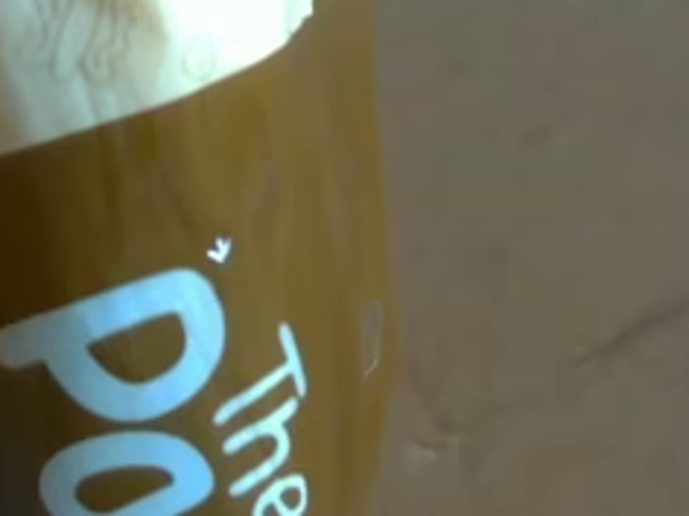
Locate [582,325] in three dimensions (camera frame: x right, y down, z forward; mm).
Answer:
(70, 20, 297)

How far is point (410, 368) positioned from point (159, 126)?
251 mm

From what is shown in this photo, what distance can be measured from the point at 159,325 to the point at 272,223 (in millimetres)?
12

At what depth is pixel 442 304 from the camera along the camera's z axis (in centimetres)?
29.3

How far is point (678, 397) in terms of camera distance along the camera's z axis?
1.020ft

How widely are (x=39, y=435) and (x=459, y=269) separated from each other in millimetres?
236

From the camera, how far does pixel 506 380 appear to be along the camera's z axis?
307 mm

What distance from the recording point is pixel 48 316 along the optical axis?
5.7 centimetres

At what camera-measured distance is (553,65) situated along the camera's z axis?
25.9cm

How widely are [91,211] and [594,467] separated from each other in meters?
0.293

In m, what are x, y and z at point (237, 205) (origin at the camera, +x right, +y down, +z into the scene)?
(-0.007, -0.003, 0.063)

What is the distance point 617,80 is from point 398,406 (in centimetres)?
12.0

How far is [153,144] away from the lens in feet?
0.191

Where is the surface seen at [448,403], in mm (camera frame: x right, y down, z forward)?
(32, 47, 311)

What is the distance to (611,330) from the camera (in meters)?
0.299

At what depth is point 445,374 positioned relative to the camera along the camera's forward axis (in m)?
0.305

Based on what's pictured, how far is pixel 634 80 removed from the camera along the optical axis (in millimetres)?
262
